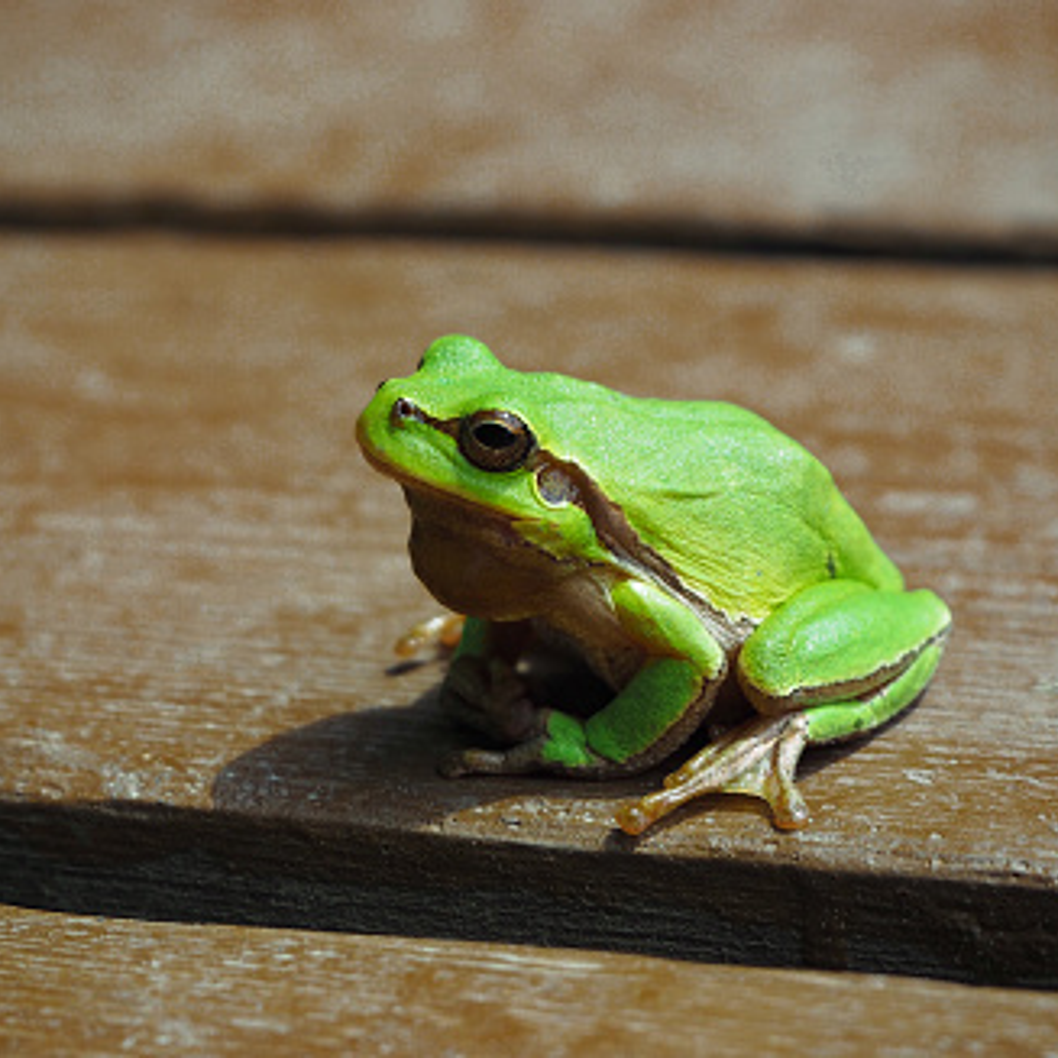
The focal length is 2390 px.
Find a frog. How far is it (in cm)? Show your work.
Position in the image: (642, 580)
Edge pixels: (357, 425), (894, 716)
Size in pixels = √((894 − 357)² + (716 − 425)²) = 611 px
Actual size ≈ 4.0 cm
Distance from the camera = focal length × actual size ÷ size in pixels = 2390 × 4.0 ÷ 611 = 15.6 cm
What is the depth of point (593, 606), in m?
0.16
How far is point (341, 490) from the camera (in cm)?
19.6
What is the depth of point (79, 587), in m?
0.18
